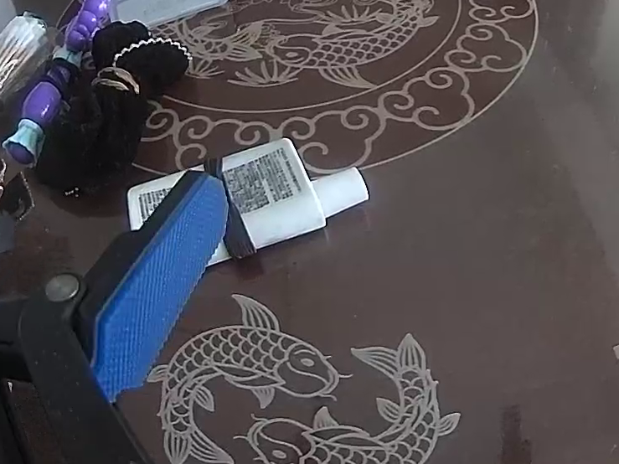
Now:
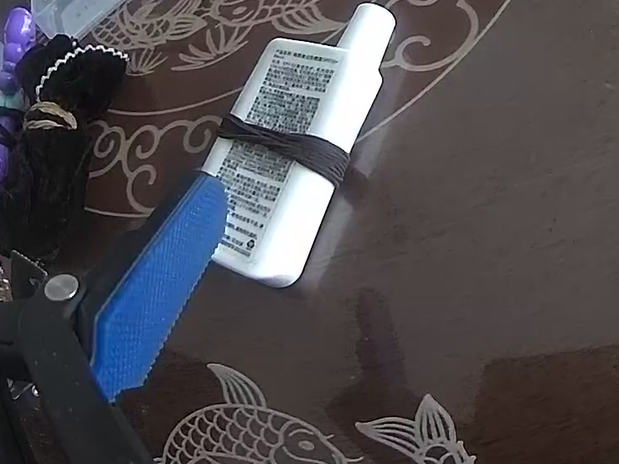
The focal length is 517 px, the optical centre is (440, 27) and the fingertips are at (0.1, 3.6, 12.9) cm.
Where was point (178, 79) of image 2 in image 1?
[232, 89]
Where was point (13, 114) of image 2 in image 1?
[71, 68]
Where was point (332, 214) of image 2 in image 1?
[354, 207]
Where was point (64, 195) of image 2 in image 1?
[127, 144]
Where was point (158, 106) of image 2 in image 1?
[212, 104]
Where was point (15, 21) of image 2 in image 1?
out of view
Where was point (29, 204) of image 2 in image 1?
[94, 142]
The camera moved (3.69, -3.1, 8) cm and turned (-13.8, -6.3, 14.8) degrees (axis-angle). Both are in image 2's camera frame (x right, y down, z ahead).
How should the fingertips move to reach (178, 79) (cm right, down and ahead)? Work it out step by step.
In image 1: (232, 89)
Lens distortion: too large to triangulate
Depth ≈ 21.3 cm
Right of the camera ≈ -11.9 cm
Down from the camera ≈ 2.4 cm
Offset = (right, down, depth) − fingertips = (-11.9, 2.4, 21.3) − (0.1, 3.6, 12.9) = (-12.0, -1.2, 8.4) cm
Between the fingers? no
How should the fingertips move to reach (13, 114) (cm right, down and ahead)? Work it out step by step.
In image 1: (71, 68)
Lens distortion: too large to triangulate
Depth ≈ 19.5 cm
Right of the camera ≈ -21.9 cm
Down from the camera ≈ 4.5 cm
Offset = (right, down, depth) − fingertips = (-21.9, 4.5, 19.5) − (0.1, 3.6, 12.9) = (-22.0, 0.9, 6.6) cm
Between the fingers? no
